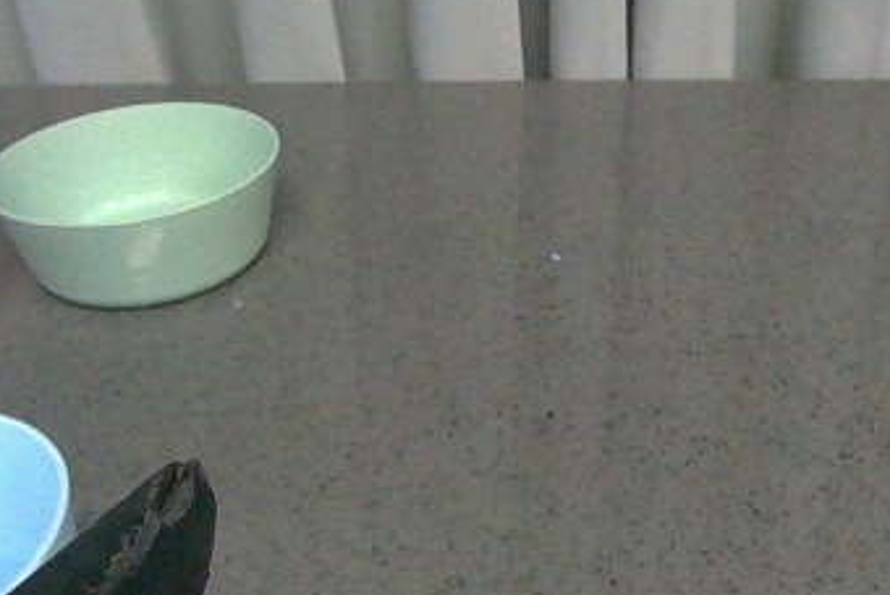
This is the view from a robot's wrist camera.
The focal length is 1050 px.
On which side, left or right, of the fingers is the green bowl located at (113,197)?
Left
What is the depth gap between the gripper fingertips and the green bowl located at (113,197), along the approach direction only?
Approx. 34.8 cm
